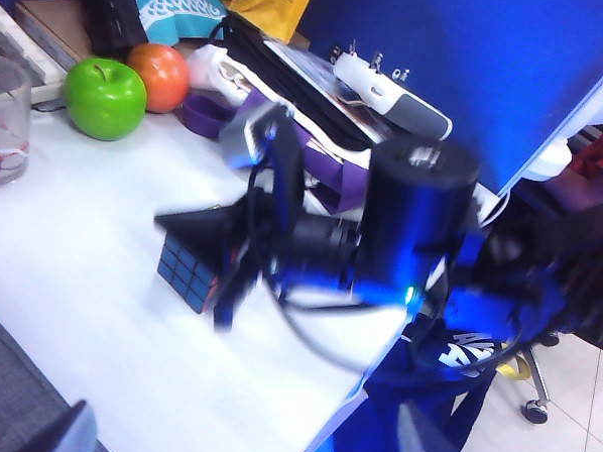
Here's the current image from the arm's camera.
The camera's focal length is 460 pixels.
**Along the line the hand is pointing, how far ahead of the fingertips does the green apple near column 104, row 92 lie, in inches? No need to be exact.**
15 in

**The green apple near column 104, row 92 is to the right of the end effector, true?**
no

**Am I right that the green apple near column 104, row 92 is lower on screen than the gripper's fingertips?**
no

